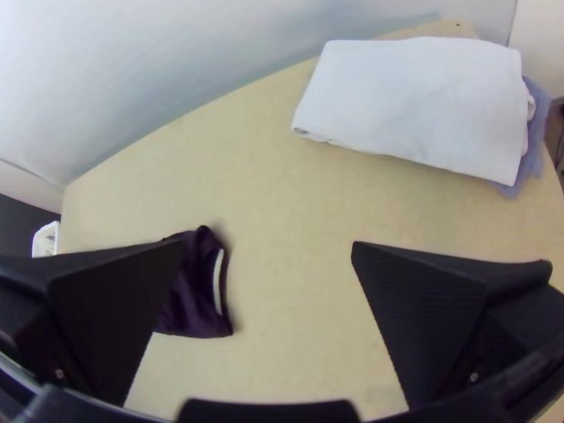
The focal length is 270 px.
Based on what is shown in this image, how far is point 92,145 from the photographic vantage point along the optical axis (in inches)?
29.11

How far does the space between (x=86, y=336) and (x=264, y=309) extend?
1.069 ft

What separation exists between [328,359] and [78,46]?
2.447 feet

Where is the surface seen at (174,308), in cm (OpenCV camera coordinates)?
(-17.3, 16.3, 39.8)

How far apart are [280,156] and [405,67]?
220 millimetres

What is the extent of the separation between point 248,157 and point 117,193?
0.366 m

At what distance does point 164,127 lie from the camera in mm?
538

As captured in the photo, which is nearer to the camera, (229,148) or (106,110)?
(229,148)

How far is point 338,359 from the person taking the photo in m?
0.302

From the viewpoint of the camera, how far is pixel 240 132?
441mm

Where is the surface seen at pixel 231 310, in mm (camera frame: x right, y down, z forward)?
(-73, 148, 376)

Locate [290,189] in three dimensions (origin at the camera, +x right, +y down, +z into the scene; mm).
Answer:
(12, -31, 381)

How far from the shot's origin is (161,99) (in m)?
0.610

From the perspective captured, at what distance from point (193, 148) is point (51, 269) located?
47.0cm

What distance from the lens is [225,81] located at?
23.32 inches

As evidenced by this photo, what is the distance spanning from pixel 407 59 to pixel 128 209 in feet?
1.924

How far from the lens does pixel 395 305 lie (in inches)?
3.04

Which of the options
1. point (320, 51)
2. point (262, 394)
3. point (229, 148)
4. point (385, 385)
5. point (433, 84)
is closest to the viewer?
point (433, 84)

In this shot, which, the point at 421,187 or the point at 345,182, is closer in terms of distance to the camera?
the point at 421,187

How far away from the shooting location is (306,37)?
1.613 feet

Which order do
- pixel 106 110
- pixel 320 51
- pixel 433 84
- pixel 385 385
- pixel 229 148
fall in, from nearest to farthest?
pixel 433 84
pixel 385 385
pixel 229 148
pixel 320 51
pixel 106 110

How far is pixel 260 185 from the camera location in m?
0.402
